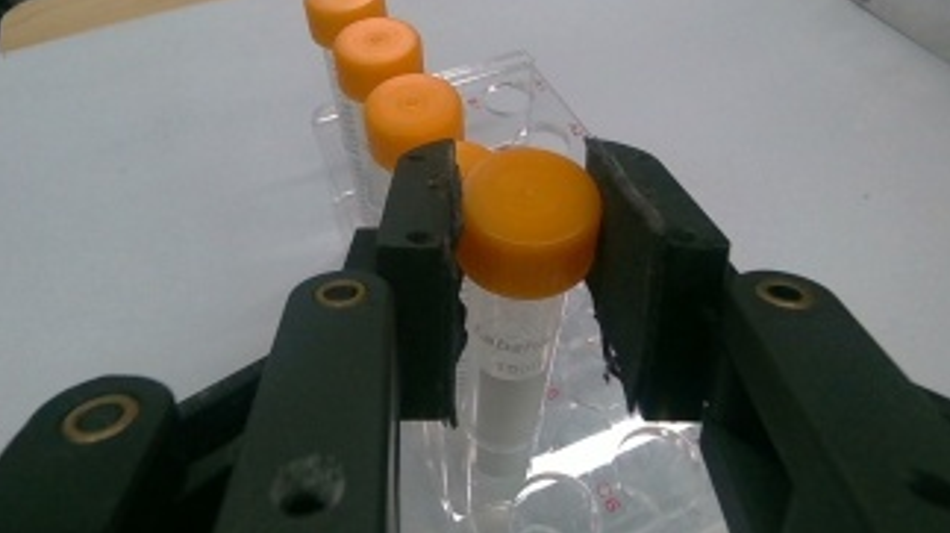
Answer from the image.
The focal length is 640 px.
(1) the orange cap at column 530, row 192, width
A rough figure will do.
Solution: About 0.02 m.
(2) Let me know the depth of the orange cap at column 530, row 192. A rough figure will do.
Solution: About 0.10 m.
